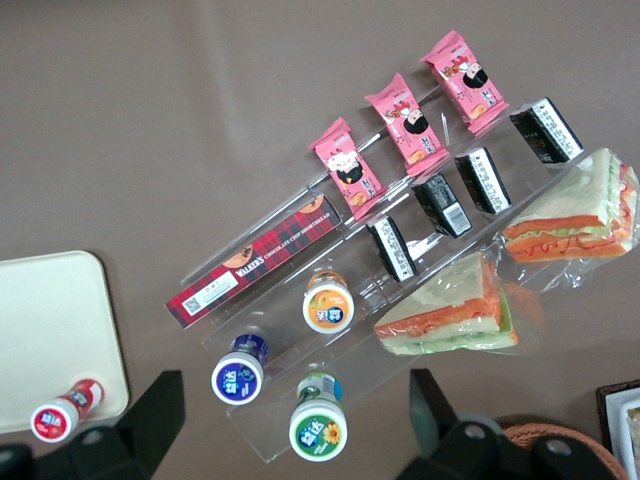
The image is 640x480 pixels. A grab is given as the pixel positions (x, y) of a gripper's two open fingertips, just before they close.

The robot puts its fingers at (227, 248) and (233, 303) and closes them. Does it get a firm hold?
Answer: Yes

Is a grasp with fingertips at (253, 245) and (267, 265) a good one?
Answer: No

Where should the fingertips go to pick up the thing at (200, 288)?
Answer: [[241, 238], [270, 279]]

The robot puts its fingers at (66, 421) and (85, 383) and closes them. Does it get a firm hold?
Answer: No

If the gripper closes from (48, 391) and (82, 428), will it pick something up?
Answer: Yes

